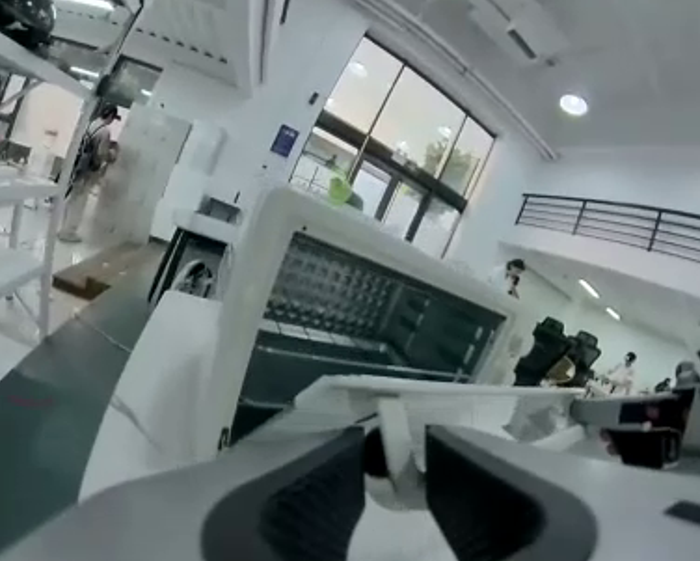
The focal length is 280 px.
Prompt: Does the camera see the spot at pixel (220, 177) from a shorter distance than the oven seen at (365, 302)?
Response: No.

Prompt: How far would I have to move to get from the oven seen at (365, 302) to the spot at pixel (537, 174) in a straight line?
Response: Estimated: 6.999m.

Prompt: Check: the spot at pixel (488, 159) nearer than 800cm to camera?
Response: Yes.

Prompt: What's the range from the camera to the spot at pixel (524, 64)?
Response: Roughly 3.790m.

